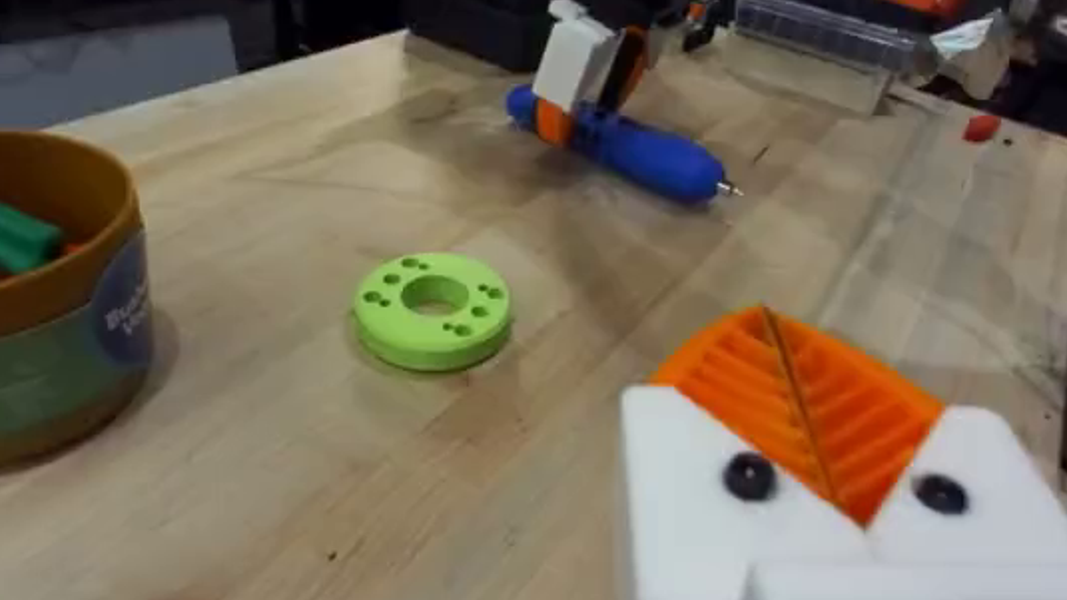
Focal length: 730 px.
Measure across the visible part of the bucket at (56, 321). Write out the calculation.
Actual span ≈ 14.6 cm
Opposite edges: (53, 136), (53, 449)
Span in the image = 449 − 136 = 313 px
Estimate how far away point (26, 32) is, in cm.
129.5
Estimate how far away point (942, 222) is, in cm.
62.9
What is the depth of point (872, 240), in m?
0.585
